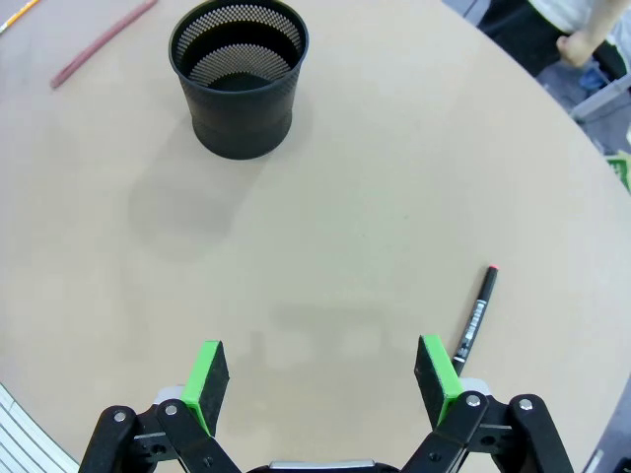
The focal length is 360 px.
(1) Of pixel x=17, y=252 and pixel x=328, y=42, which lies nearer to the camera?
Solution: Pixel x=17, y=252.
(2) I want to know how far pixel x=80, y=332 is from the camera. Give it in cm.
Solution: About 23 cm.
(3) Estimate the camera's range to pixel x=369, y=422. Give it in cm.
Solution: About 26 cm.
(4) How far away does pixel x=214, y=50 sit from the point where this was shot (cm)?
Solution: About 23 cm.
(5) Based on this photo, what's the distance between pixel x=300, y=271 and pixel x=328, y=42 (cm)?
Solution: About 21 cm.
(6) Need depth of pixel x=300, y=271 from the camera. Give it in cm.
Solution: About 27 cm.
